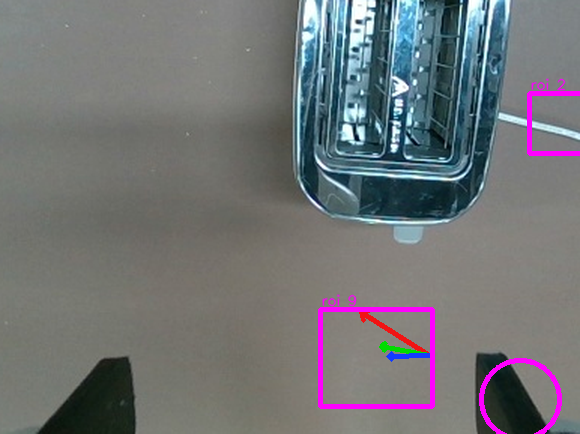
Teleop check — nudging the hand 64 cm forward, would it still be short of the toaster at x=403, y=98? no
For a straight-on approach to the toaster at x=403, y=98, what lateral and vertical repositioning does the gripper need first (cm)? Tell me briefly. 5.8 cm to the right and 6.9 cm up.
